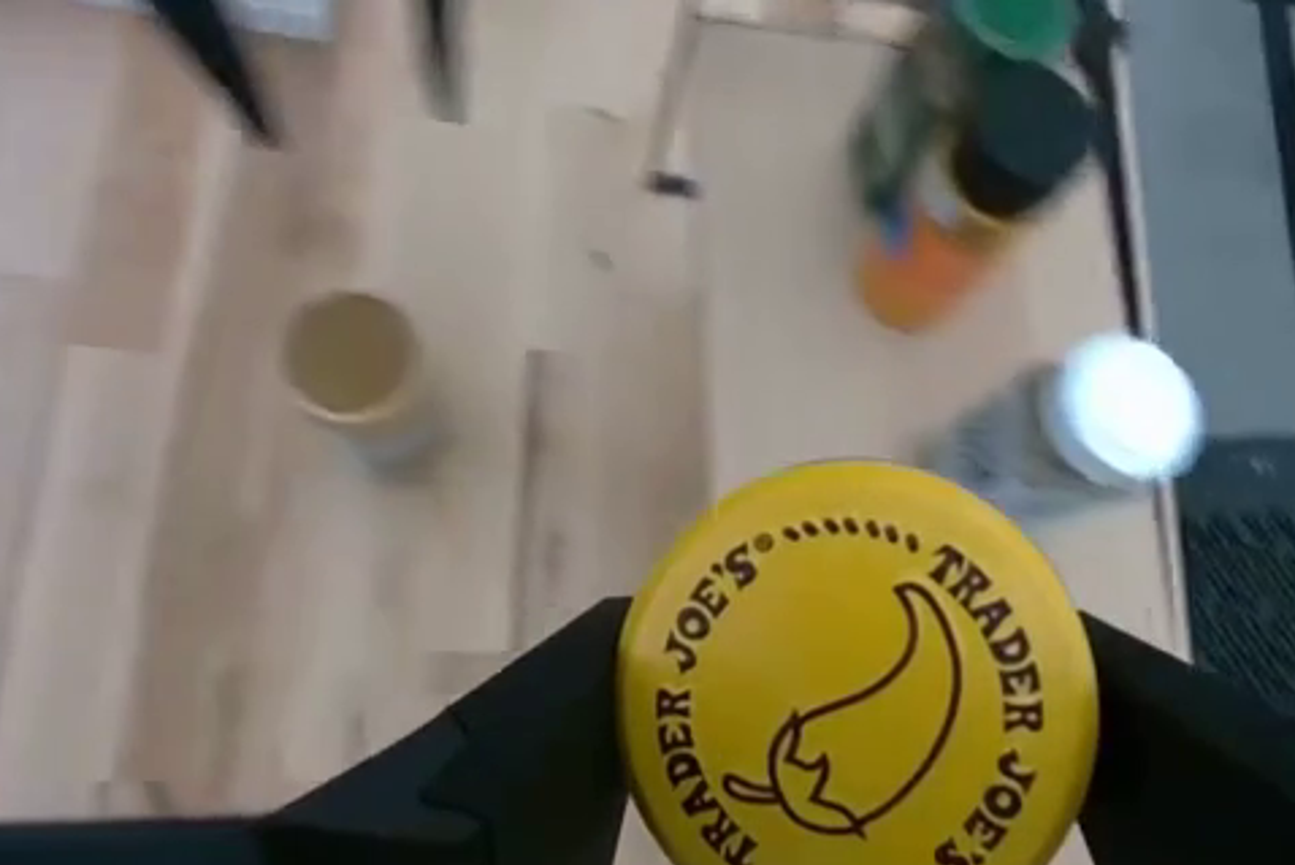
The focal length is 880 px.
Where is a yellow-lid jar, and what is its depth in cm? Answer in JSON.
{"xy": [843, 703], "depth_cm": 8.2}
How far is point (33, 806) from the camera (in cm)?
38.8
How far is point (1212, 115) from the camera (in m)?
1.669
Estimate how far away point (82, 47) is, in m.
0.466
